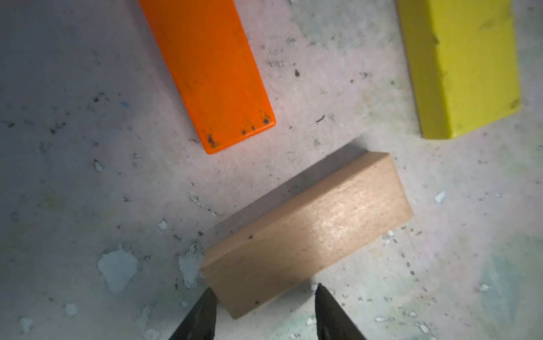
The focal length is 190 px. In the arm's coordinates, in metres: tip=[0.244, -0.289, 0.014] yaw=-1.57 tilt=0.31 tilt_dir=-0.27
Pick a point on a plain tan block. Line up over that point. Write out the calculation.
Plain tan block: at (355, 204)
Going straight down, the gripper lands at: (265, 290)
Error right in the image: about 0.041 m
Error up in the image: about 0.041 m
Image right, in the arm's axes = (cos(yaw), sin(yaw)) = (cos(-1.57), sin(-1.57)) = (0.001, -1.000)
Image up, in the arm's axes = (-sin(yaw), cos(yaw)) = (1.000, 0.001)
Move = error right * image right + error up * image up = 0.041 * (0.001, -1.000) + 0.041 * (1.000, 0.001) = (0.041, -0.041) m
New position = tip + move = (0.244, -0.289) + (0.041, -0.041) = (0.285, -0.330) m
Length of the move = sqrt(0.041^2 + (-0.041)^2) = 0.058 m
Lined up before moving (within 0.02 m)? 0.058 >= 0.02, so no
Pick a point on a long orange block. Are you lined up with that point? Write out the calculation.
Long orange block: at (196, 30)
Going straight down, the gripper lands at: (265, 290)
Error right in the image: about -0.023 m
Error up in the image: about 0.100 m
Image right, in the arm's axes = (cos(yaw), sin(yaw)) = (cos(-1.57), sin(-1.57)) = (0.001, -1.000)
Image up, in the arm's axes = (-sin(yaw), cos(yaw)) = (1.000, 0.001)
Move = error right * image right + error up * image up = -0.023 * (0.001, -1.000) + 0.100 * (1.000, 0.001) = (0.100, 0.023) m
New position = tip + move = (0.244, -0.289) + (0.100, 0.023) = (0.344, -0.266) m
Length of the move = sqrt(0.100^2 + 0.023^2) = 0.103 m
Lined up (within 0.02 m)? 0.103 >= 0.02, so no
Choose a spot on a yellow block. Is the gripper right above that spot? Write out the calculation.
Yellow block: at (459, 34)
Going straight down, the gripper lands at: (265, 290)
Error right in the image: about 0.069 m
Error up in the image: about 0.103 m
Image right, in the arm's axes = (cos(yaw), sin(yaw)) = (cos(-1.57), sin(-1.57)) = (0.001, -1.000)
Image up, in the arm's axes = (-sin(yaw), cos(yaw)) = (1.000, 0.001)
Move = error right * image right + error up * image up = 0.069 * (0.001, -1.000) + 0.103 * (1.000, 0.001) = (0.103, -0.069) m
New position = tip + move = (0.244, -0.289) + (0.103, -0.069) = (0.347, -0.358) m
Length of the move = sqrt(0.103^2 + (-0.069)^2) = 0.124 m
Lined up (within 0.02 m)? 0.124 >= 0.02, so no
